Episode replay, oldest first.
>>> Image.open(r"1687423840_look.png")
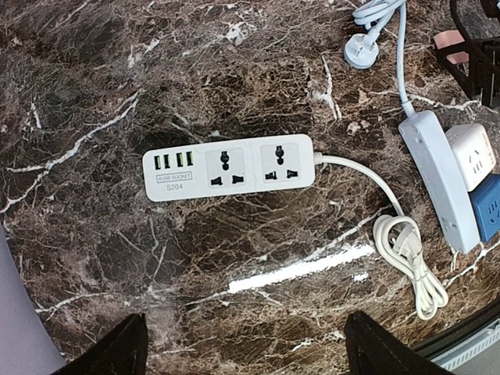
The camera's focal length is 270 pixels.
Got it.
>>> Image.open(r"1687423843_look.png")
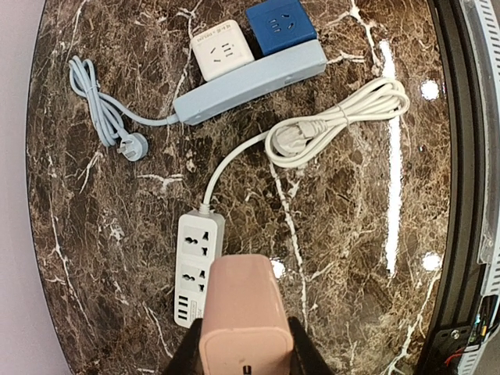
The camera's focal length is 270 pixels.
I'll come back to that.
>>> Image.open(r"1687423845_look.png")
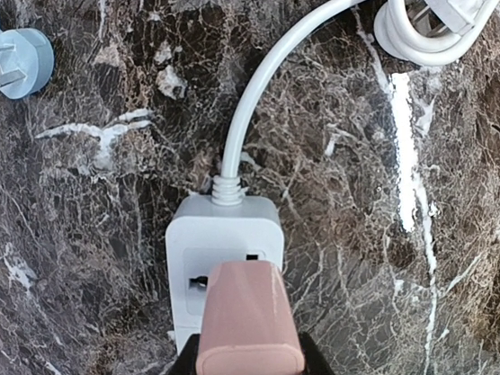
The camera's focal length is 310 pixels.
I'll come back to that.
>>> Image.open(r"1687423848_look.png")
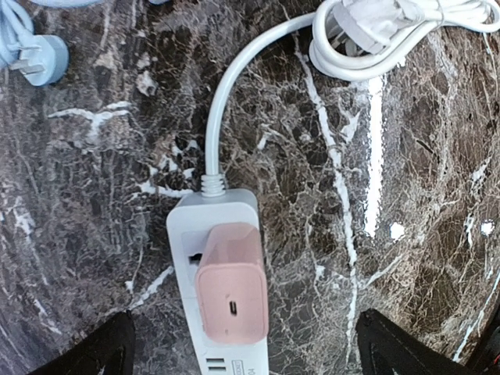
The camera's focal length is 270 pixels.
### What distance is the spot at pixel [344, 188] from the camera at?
162mm

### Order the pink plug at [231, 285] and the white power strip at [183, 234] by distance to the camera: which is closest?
the pink plug

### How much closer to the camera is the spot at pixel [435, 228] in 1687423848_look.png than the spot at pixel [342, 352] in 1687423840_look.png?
134mm

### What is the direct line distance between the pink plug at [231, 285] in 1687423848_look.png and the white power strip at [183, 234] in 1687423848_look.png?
52mm

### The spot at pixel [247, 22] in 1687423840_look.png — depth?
249mm

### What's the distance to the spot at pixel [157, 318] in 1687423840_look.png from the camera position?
295mm

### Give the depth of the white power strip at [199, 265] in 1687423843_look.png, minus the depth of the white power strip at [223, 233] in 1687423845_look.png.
188mm

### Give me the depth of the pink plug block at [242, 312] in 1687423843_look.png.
72mm

